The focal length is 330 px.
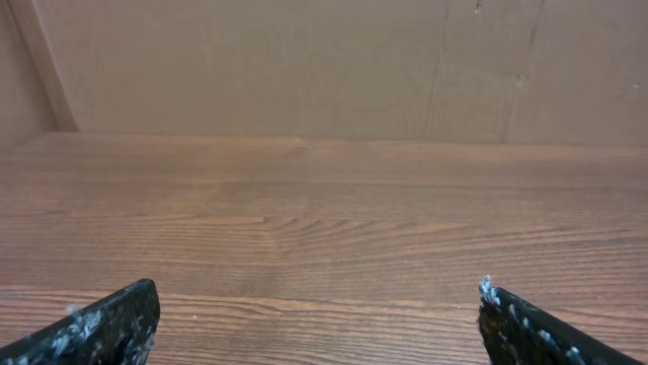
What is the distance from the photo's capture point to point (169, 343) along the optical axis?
26.1cm

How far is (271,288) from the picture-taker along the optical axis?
310 mm

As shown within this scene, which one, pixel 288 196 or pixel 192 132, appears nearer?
pixel 288 196

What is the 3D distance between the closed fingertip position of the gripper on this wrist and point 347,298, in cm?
21.9

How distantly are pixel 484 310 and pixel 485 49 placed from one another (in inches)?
22.07

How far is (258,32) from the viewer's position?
541mm

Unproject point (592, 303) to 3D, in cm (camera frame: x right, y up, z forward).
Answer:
(24.5, -11.0, 29.8)

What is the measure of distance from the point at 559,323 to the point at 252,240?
0.328 metres

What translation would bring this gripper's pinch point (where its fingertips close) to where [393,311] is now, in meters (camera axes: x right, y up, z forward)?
(0.061, -0.080, 0.194)

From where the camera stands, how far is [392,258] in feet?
1.140

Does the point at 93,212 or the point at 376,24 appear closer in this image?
the point at 93,212

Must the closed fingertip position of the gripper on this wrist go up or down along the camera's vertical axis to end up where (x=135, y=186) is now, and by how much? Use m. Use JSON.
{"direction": "up", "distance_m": 0.030}

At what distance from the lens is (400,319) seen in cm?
28.2

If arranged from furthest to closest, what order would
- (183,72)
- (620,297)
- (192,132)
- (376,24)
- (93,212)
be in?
(192,132) → (183,72) → (376,24) → (93,212) → (620,297)

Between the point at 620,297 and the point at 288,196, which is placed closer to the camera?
the point at 620,297

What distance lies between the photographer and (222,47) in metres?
0.554

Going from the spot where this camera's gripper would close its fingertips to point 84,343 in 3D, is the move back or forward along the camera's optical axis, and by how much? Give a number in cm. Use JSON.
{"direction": "back", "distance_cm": 3.1}

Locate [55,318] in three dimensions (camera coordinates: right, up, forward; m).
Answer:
(-0.231, -0.116, 0.279)

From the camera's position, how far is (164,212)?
41.2 centimetres

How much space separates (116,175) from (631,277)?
651 millimetres

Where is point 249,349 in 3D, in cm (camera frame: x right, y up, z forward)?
(-5.9, -13.0, 25.7)

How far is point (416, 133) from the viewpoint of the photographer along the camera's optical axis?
61.6 centimetres

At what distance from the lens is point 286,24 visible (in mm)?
534

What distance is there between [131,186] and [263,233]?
230 millimetres

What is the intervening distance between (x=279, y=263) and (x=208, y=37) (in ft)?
1.360

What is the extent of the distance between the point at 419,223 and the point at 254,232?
0.646 feet

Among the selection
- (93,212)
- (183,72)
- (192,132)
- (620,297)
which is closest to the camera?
(620,297)
